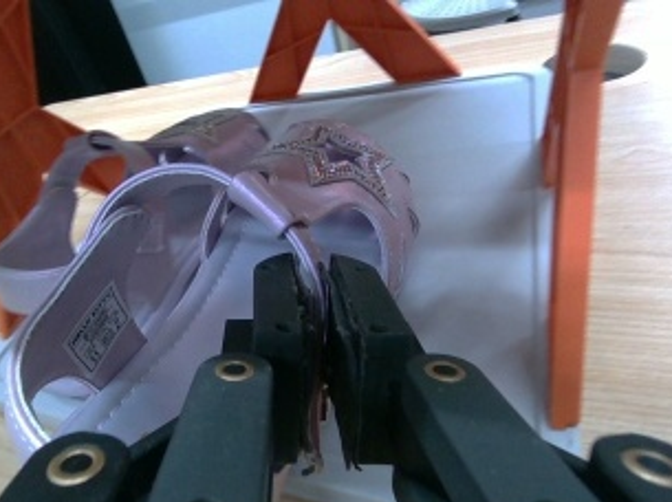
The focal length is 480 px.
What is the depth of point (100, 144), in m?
0.198
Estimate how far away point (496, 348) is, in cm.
15.1
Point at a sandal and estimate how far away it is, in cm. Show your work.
Position in the image: (318, 194)
Edge pixels: (6, 382), (390, 161)
Size in the image = √((390 - 6)² + (382 - 161)²) = 443 px
Actual size ≈ 12.8 cm
Depth = focal length × actual size / size in the image = 480 × 12.8 / 443 = 13.9 cm
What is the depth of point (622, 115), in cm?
23.3
